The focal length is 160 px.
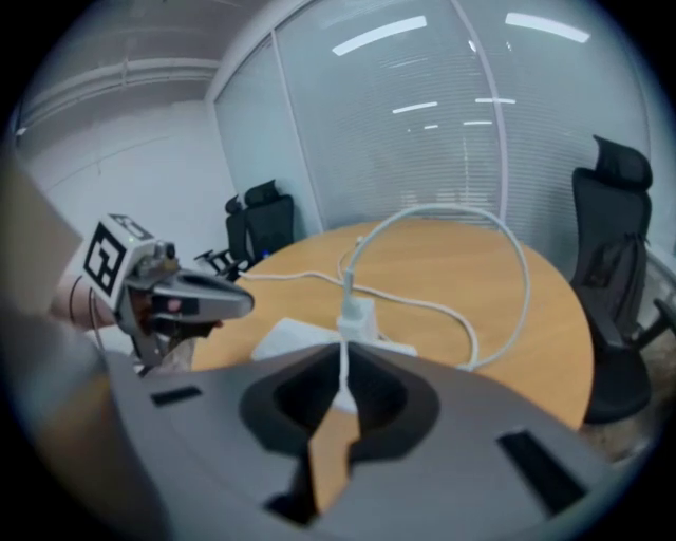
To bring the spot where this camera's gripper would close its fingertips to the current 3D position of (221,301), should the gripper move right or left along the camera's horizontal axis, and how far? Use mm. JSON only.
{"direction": "left", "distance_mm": 110}

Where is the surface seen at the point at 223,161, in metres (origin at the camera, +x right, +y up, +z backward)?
(-1.316, 1.172, -1.327)

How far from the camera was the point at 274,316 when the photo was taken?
1.032ft

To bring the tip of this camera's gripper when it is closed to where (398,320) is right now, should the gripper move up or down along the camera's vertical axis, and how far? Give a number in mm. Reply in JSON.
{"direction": "down", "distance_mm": 36}

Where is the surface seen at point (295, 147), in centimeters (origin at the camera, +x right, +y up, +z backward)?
(-31.5, 80.7, -90.5)

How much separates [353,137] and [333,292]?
2.717ft

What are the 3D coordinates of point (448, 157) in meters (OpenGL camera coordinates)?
(0.477, 0.485, -0.548)

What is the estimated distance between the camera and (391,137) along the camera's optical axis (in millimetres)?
625

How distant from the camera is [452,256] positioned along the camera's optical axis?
14.80 inches

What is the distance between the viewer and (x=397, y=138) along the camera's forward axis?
0.614 m

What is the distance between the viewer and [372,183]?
797mm

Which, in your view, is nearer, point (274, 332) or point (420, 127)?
point (274, 332)

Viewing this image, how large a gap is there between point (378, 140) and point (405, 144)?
0.135m

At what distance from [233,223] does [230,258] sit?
427 millimetres

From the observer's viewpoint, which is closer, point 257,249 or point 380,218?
point 380,218

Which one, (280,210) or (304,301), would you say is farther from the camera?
(280,210)

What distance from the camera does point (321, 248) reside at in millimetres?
629

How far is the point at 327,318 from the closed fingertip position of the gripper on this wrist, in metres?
0.180

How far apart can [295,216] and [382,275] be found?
108.2cm

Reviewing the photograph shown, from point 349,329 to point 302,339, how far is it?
4.03 inches

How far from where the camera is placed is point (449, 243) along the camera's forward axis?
447mm

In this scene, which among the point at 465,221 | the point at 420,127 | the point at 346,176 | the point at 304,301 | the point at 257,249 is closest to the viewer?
the point at 304,301

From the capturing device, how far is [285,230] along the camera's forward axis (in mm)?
1140

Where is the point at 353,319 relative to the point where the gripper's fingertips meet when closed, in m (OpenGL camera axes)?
(0.018, 0.001, -0.043)

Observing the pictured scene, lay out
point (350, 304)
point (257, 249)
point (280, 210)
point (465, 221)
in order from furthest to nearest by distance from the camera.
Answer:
point (257, 249)
point (280, 210)
point (465, 221)
point (350, 304)

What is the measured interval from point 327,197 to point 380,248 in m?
0.654

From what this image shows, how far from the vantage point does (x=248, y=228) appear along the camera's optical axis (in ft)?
4.078
